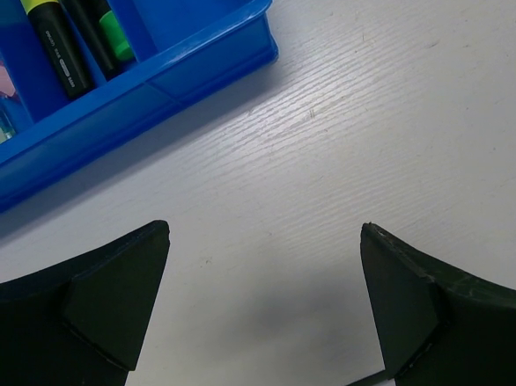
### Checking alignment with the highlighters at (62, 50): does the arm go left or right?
left

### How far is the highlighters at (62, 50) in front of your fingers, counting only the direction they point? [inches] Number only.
6.7

